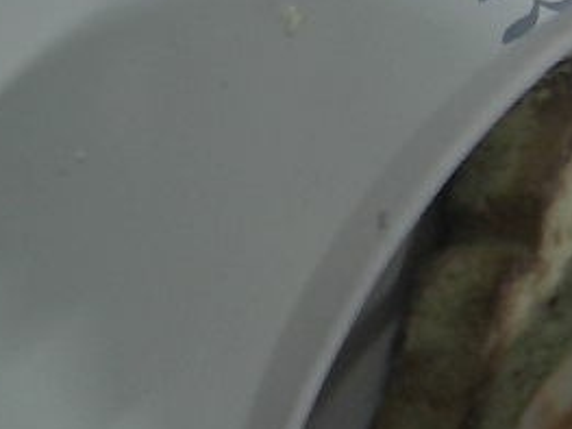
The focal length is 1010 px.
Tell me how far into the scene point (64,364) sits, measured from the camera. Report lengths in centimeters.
approximately 18.5 cm

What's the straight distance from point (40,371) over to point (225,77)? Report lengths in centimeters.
approximately 6.5 cm

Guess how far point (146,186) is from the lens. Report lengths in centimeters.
approximately 18.8 cm

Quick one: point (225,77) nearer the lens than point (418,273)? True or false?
false

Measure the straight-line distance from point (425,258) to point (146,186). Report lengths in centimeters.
approximately 5.4 cm

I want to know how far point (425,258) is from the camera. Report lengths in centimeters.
approximately 16.5 cm

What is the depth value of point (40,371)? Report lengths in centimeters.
approximately 18.3 cm

